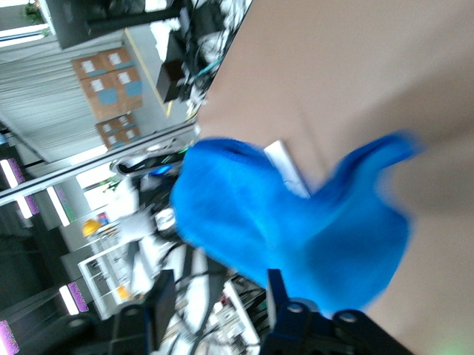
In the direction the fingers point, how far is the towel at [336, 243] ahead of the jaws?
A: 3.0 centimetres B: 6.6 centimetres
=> B
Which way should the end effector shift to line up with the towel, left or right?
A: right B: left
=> A
